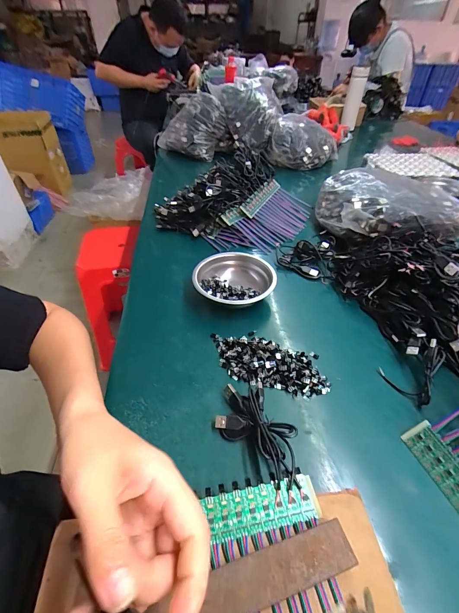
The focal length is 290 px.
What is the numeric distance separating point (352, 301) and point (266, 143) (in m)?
0.73

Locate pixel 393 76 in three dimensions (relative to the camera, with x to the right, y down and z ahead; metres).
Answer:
(0.842, -1.180, 1.513)

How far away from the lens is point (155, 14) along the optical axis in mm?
2093

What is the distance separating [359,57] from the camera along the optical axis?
1.80 m

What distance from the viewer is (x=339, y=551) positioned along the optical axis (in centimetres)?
22.0

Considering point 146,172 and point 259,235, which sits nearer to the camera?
point 259,235

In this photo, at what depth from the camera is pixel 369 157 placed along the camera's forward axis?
0.95 meters

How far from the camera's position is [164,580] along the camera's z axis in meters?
0.15

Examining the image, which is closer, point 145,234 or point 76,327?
point 76,327

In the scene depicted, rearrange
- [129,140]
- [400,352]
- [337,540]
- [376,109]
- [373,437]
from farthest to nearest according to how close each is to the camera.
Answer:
[129,140] > [376,109] > [400,352] > [373,437] > [337,540]

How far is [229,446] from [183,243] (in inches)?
16.70

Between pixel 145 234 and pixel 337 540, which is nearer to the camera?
pixel 337 540

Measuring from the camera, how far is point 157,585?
15.0 cm

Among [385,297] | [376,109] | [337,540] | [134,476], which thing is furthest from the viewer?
[376,109]

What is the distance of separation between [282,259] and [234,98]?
780 mm

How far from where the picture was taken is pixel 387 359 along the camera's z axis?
0.39 meters

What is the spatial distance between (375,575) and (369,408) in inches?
6.23

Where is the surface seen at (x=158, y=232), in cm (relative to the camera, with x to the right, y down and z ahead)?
(-15.4, -16.1, 63.8)

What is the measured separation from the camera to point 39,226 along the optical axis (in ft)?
7.99

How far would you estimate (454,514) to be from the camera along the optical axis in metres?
0.27

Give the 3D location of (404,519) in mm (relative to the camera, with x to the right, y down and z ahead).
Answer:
(157, 190, 263)

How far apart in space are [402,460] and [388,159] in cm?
95.3

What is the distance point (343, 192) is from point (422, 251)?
240 millimetres
